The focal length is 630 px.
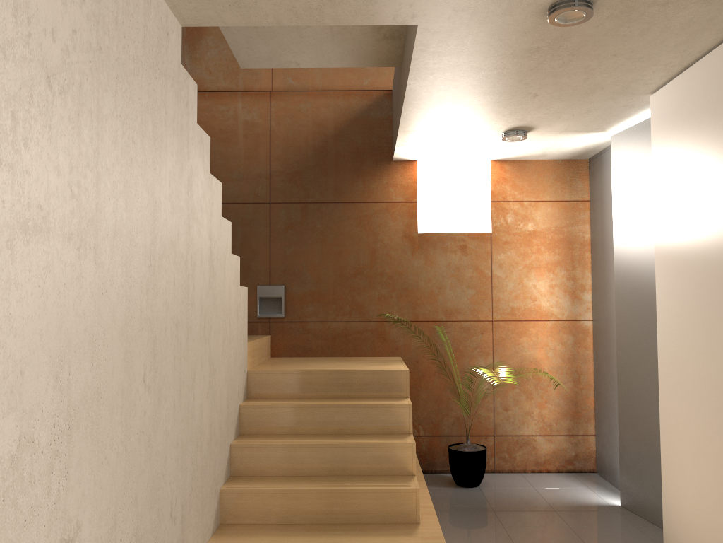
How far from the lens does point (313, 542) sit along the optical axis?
119 inches

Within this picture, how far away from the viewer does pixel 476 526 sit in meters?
3.81

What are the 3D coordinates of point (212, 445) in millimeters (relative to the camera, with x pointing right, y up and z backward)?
(-747, -870, -3131)

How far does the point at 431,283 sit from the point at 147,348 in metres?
3.16

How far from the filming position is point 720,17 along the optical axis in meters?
2.59

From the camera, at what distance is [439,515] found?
402 cm

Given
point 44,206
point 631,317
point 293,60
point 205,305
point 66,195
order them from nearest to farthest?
1. point 44,206
2. point 66,195
3. point 205,305
4. point 293,60
5. point 631,317

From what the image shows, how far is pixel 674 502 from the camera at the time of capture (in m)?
3.27

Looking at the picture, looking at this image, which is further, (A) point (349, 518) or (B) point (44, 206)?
(A) point (349, 518)

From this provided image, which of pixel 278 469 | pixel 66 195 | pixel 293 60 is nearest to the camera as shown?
pixel 66 195

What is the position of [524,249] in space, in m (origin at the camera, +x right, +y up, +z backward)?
(1.33, 0.18, -5.09)

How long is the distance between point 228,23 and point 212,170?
2.62 meters

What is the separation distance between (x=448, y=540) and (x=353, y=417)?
880mm

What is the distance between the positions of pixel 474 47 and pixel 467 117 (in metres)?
1.09

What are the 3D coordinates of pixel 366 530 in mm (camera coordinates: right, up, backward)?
(23, -1312, -3175)

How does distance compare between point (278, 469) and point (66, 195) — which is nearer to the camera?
point (66, 195)

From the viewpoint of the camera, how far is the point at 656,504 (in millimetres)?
3809

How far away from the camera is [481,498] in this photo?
171 inches

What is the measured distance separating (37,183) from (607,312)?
13.8 ft

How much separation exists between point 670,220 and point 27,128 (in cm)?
304

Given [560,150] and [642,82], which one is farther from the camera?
[560,150]

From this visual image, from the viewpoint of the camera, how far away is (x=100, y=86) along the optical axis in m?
1.83

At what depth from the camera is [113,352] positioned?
6.28 ft
